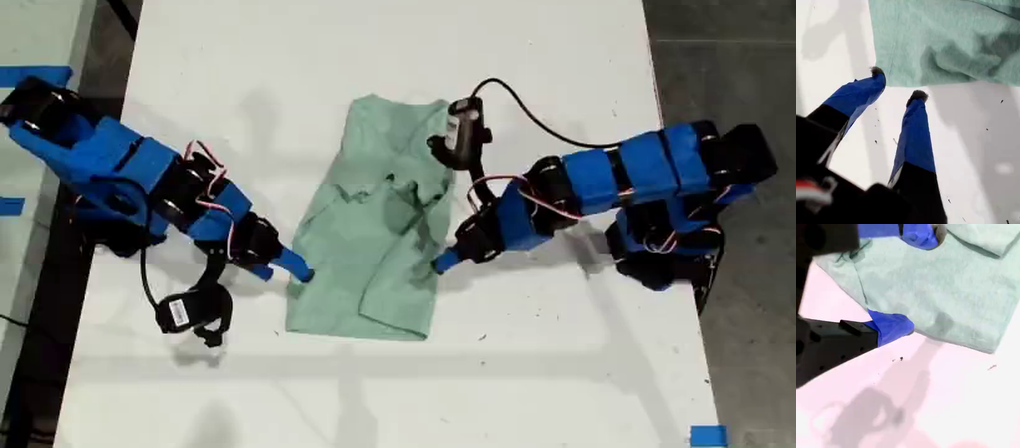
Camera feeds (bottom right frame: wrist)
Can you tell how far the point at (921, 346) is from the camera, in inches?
About 6.1 in from the camera.

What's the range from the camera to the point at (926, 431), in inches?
The point at (926, 431) sits about 5.4 in away.

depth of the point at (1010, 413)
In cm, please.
Approximately 12.0 cm.

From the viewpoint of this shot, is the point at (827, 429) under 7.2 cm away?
no

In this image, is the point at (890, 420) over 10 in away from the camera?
no

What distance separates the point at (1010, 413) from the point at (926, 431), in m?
My estimate is 0.056 m.

